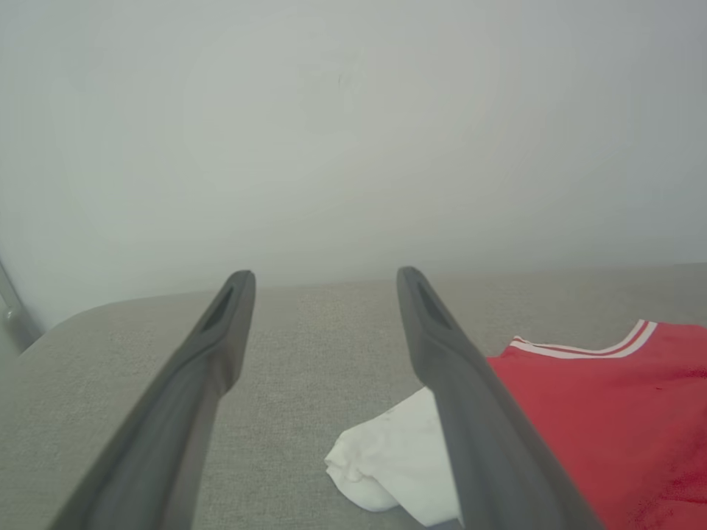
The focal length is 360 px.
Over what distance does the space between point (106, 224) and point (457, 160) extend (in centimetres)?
60.6

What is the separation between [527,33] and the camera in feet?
1.684

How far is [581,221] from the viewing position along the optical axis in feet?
2.157

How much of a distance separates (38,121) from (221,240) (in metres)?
0.328

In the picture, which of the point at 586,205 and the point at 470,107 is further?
the point at 586,205

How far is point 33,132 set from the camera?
0.523 meters

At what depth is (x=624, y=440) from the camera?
22.5 cm

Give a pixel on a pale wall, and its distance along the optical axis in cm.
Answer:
(344,133), 56.1 cm

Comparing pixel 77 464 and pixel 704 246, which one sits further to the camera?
pixel 704 246

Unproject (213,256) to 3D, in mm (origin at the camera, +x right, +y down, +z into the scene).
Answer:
(-253, -15, 642)

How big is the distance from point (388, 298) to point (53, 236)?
59.9cm

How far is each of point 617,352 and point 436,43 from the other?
0.455m

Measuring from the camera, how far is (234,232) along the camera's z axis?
0.623 metres

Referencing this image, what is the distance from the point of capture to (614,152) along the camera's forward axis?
603mm

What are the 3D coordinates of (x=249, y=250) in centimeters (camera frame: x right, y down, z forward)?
(-18.7, -2.6, 64.1)

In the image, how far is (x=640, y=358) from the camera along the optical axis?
0.304 metres

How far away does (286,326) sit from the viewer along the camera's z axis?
0.393 meters

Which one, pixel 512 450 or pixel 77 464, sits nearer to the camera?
pixel 512 450
